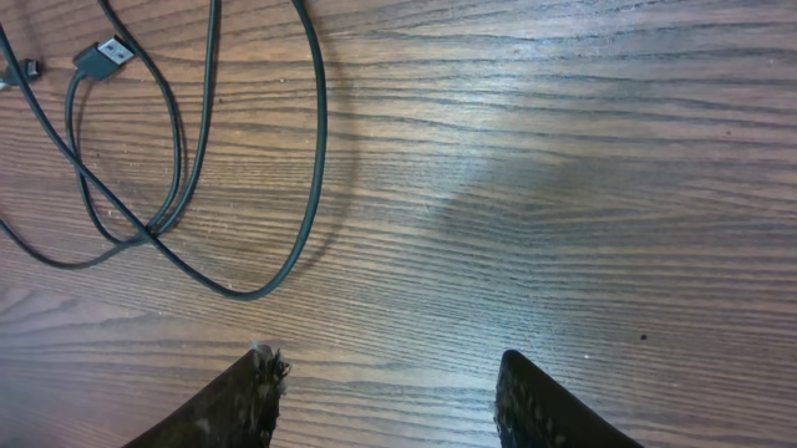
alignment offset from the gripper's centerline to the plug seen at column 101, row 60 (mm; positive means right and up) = [-160, 61]
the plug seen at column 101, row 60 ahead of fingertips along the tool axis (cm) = 16.0
